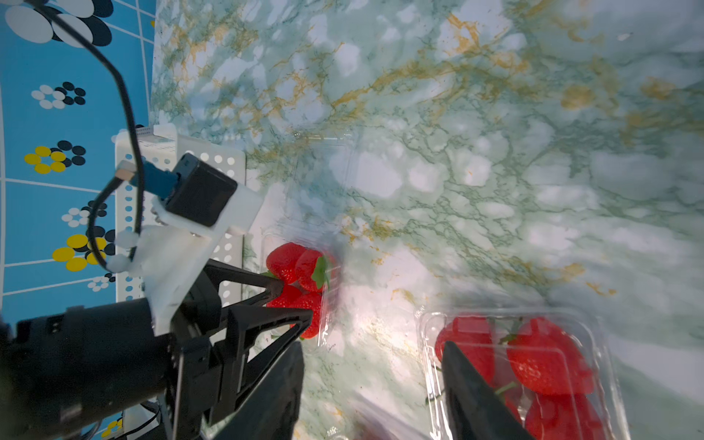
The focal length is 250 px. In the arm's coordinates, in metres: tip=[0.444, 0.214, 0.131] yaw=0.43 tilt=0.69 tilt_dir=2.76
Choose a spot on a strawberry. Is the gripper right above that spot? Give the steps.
Strawberry: pixel (548, 364)
Going straight down, the gripper lands at: (439, 286)
Gap right in the picture ~ 0.068 m
Gap up in the picture ~ -0.025 m
Picture right, in the arm's axes = (cos(yaw), sin(yaw)) = (cos(0.43), sin(0.43)) = (0.909, 0.417)
Picture up, in the arm's axes = (-sin(yaw), cos(yaw)) = (-0.417, 0.909)
Move = gap right * picture right + gap up * picture up = 0.068 * (0.909, 0.417) + (-0.025) * (-0.417, 0.909) = (0.072, 0.006) m
Goal = tip + move = (0.444, 0.214) + (0.072, 0.006) = (0.516, 0.220) m
Distance to move = sqrt(0.072**2 + 0.006**2) = 0.072 m
Lined up (within 0.02 m)? 0.072 >= 0.02, so no
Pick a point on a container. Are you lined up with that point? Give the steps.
Container: pixel (600, 424)
Going straight down, the gripper lands at: (439, 286)
Gap right in the picture ~ 0.091 m
Gap up in the picture ~ -0.055 m
Picture right, in the arm's axes = (cos(yaw), sin(yaw)) = (cos(0.43), sin(0.43)) = (0.909, 0.417)
Picture up, in the arm's axes = (-sin(yaw), cos(yaw)) = (-0.417, 0.909)
Move = gap right * picture right + gap up * picture up = 0.091 * (0.909, 0.417) + (-0.055) * (-0.417, 0.909) = (0.106, -0.012) m
Goal = tip + move = (0.444, 0.214) + (0.106, -0.012) = (0.550, 0.202) m
Distance to move = sqrt(0.106**2 + (-0.012)**2) = 0.107 m
Lined up (within 0.02 m)? 0.107 >= 0.02, so no
